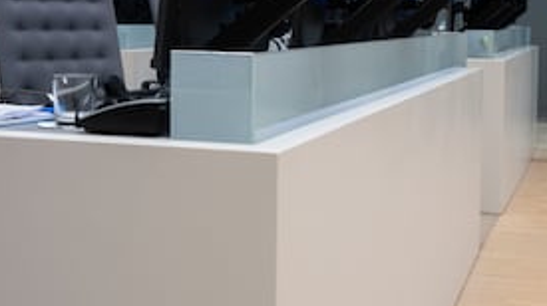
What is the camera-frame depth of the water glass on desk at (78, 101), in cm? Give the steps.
Edge pixels: (73, 73), (73, 124)
True size across the view ≈ 9.1 cm
Size in the image = 124 - 73 = 51 px
Focal length ≈ 900 px
Distance from the camera = focal length × true size / size in the image = 900 × 9.1 / 51 = 160.6 cm
